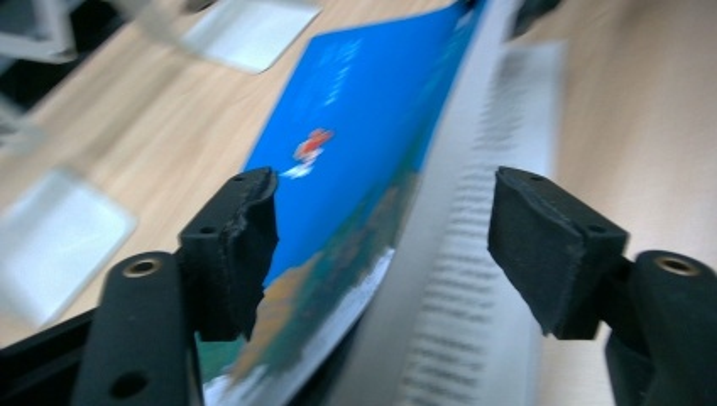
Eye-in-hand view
Prompt: Depth reading at point <34, 39>? Roughly is fine.
Response: Its depth is about 290 mm.

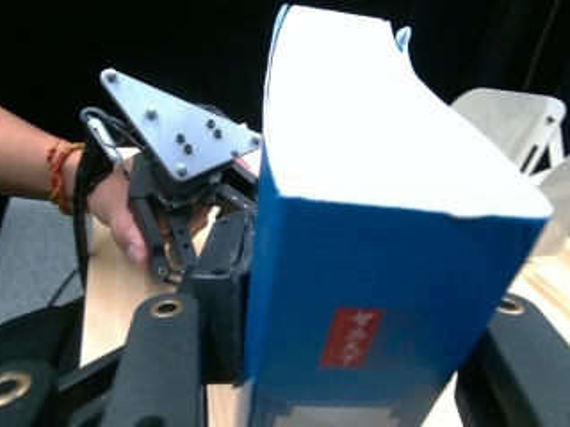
Prompt: Depth reading at point <13, 153>? Roughly is fine.
Response: Its depth is about 305 mm.

